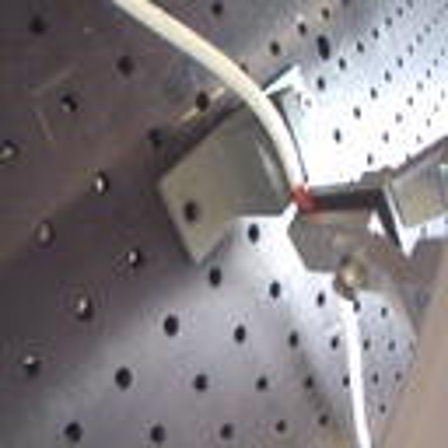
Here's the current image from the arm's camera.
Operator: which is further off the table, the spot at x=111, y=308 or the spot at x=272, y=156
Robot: The spot at x=272, y=156.
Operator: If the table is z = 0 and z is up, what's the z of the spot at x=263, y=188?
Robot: Roughly 23 millimetres.
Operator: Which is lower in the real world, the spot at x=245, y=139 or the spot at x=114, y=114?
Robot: The spot at x=114, y=114.
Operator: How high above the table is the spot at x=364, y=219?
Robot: Roughly 60 millimetres.
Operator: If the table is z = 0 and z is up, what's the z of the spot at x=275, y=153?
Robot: Roughly 28 millimetres.
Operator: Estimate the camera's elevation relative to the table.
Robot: Roughly 126 millimetres.
